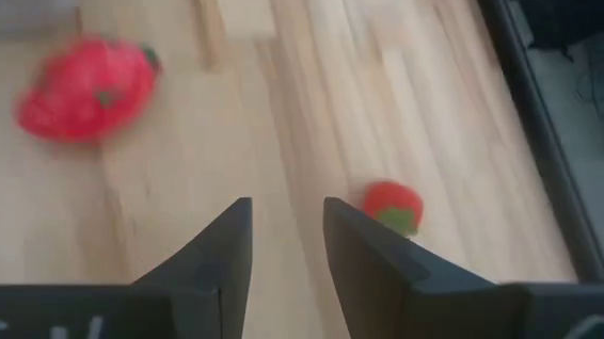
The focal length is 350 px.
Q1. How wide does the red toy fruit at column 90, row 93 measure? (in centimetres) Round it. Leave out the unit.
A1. 4

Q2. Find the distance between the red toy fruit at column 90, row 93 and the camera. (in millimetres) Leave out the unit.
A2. 164

